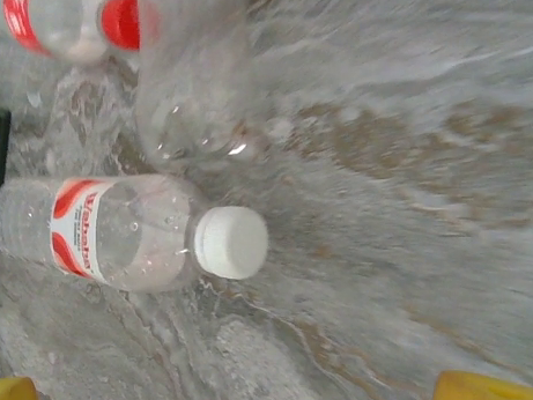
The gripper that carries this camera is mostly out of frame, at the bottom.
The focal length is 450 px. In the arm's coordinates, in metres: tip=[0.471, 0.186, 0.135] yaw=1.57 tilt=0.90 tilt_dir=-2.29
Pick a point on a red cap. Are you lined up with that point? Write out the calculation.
Red cap: pixel (120, 23)
Where the gripper would land if lowered vertically: (435, 332)
Error right in the image ≈ -0.141 m
Error up in the image ≈ 0.165 m
Image right, in the arm's axes = (cos(yaw), sin(yaw)) = (cos(1.57), sin(1.57)) = (0.001, 1.000)
Image up, in the arm's axes = (-sin(yaw), cos(yaw)) = (-1.000, 0.001)
Move = error right * image right + error up * image up = -0.141 * (0.001, 1.000) + 0.165 * (-1.000, 0.001) = (-0.165, -0.141) m
New position = tip + move = (0.471, 0.186) + (-0.165, -0.141) = (0.306, 0.045) m
Distance to move = sqrt((-0.165)^2 + (-0.141)^2) = 0.217 m
Lined up (within 0.02 m)? 0.217 >= 0.02, so no
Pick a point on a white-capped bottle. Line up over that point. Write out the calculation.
White-capped bottle: pixel (133, 231)
Where the gripper would land if lowered vertically: (435, 332)
Error right in the image ≈ -0.121 m
Error up in the image ≈ 0.047 m
Image right, in the arm's axes = (cos(yaw), sin(yaw)) = (cos(1.57), sin(1.57)) = (0.001, 1.000)
Image up, in the arm's axes = (-sin(yaw), cos(yaw)) = (-1.000, 0.001)
Move = error right * image right + error up * image up = -0.121 * (0.001, 1.000) + 0.047 * (-1.000, 0.001) = (-0.047, -0.121) m
New position = tip + move = (0.471, 0.186) + (-0.047, -0.121) = (0.424, 0.065) m
Distance to move = sqrt((-0.047)^2 + (-0.121)^2) = 0.130 m
Lined up before the move (within 0.02 m)? 0.130 >= 0.02, so no
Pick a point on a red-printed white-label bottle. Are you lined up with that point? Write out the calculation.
Red-printed white-label bottle: pixel (59, 8)
Where the gripper would land if lowered vertically: (435, 332)
Error right in the image ≈ -0.197 m
Error up in the image ≈ 0.194 m
Image right, in the arm's axes = (cos(yaw), sin(yaw)) = (cos(1.57), sin(1.57)) = (0.001, 1.000)
Image up, in the arm's axes = (-sin(yaw), cos(yaw)) = (-1.000, 0.001)
Move = error right * image right + error up * image up = -0.197 * (0.001, 1.000) + 0.194 * (-1.000, 0.001) = (-0.194, -0.197) m
New position = tip + move = (0.471, 0.186) + (-0.194, -0.197) = (0.277, -0.011) m
Distance to move = sqrt((-0.194)^2 + (-0.197)^2) = 0.276 m
Lined up (within 0.02 m)? 0.276 >= 0.02, so no
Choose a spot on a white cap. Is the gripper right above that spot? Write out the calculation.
White cap: pixel (231, 239)
Where the gripper would land if lowered vertically: (435, 332)
Error right in the image ≈ -0.066 m
Error up in the image ≈ 0.039 m
Image right, in the arm's axes = (cos(yaw), sin(yaw)) = (cos(1.57), sin(1.57)) = (0.001, 1.000)
Image up, in the arm's axes = (-sin(yaw), cos(yaw)) = (-1.000, 0.001)
Move = error right * image right + error up * image up = -0.066 * (0.001, 1.000) + 0.039 * (-1.000, 0.001) = (-0.039, -0.066) m
New position = tip + move = (0.471, 0.186) + (-0.039, -0.066) = (0.432, 0.120) m
Distance to move = sqrt((-0.039)^2 + (-0.066)^2) = 0.077 m
Lined up (within 0.02 m)? 0.077 >= 0.02, so no
